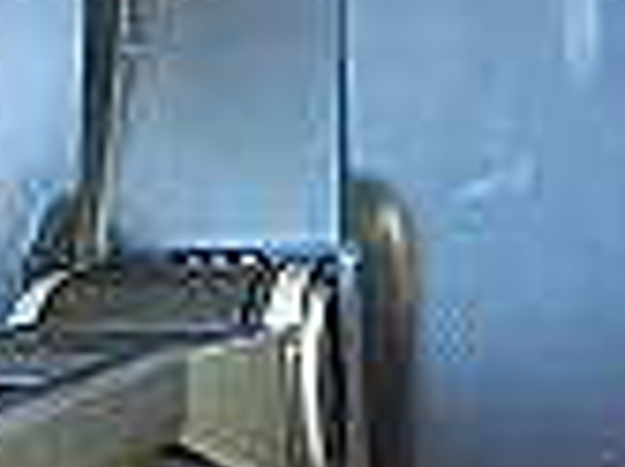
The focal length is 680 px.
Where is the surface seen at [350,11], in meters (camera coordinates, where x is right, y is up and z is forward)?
(0.024, 0.146, 0.448)

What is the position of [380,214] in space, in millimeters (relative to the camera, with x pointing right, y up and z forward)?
(40, 11, 410)

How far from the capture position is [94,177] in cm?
49.9

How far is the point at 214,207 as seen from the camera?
47.7cm

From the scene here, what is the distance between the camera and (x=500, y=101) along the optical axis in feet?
1.34

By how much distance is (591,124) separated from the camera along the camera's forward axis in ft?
1.29

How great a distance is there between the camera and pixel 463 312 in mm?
393

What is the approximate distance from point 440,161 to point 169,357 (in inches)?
8.95

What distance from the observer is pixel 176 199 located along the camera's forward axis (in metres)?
0.49

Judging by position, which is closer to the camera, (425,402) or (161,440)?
(161,440)

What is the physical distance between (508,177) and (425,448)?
0.16m

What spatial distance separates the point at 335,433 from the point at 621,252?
18.4cm

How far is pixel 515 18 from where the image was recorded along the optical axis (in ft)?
1.35

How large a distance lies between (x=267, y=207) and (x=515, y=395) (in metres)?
0.19

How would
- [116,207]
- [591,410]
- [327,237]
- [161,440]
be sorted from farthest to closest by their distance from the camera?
1. [116,207]
2. [327,237]
3. [591,410]
4. [161,440]

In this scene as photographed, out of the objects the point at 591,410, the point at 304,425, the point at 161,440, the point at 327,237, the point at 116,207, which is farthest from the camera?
the point at 116,207

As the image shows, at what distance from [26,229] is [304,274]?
246 millimetres

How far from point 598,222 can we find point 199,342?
23.7 cm

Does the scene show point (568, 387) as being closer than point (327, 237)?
Yes

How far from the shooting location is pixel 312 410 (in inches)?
13.01

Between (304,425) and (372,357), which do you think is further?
(372,357)

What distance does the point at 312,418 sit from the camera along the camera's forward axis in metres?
0.33

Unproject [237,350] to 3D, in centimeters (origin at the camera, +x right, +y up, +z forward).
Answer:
(-3.2, -5.0, 28.7)
